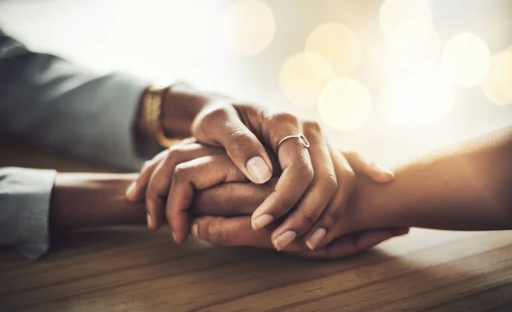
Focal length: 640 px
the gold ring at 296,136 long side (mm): 19
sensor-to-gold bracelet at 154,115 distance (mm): 524
